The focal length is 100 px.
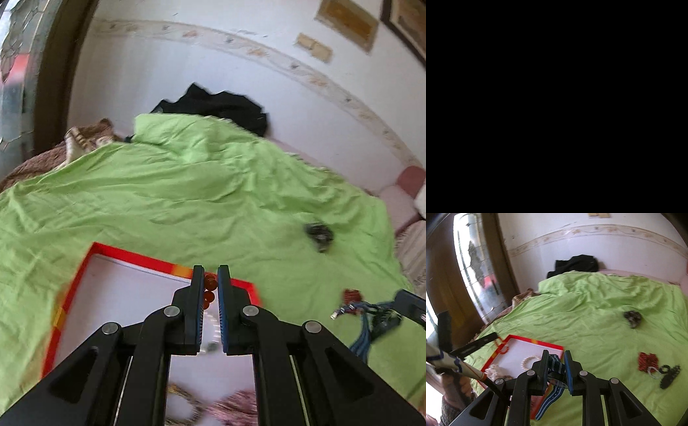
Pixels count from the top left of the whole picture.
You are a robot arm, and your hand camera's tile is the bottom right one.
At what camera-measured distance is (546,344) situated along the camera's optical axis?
1.257 feet

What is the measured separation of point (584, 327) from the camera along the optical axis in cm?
45.0

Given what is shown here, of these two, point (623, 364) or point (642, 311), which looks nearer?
point (623, 364)

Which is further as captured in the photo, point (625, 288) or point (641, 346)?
point (625, 288)

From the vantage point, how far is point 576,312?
560 mm

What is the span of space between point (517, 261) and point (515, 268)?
8.7cm

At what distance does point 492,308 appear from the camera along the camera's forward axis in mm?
980

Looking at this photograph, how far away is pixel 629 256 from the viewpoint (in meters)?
0.525

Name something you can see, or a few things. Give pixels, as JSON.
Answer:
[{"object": "grey knitted sleeve", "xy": [447, 412]}]

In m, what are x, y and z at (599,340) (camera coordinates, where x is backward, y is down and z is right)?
(-0.374, 0.080, 0.167)

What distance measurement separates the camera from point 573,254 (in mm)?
760

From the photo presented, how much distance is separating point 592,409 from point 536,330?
0.461 m

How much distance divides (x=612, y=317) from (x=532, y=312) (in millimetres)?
454

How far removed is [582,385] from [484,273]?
47.11 inches

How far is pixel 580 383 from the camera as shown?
0.225 feet

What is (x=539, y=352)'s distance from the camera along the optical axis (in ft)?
1.227

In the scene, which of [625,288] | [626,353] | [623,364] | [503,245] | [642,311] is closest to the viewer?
[623,364]

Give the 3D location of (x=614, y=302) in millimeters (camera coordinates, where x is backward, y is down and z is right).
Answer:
(-497, -98, 310)
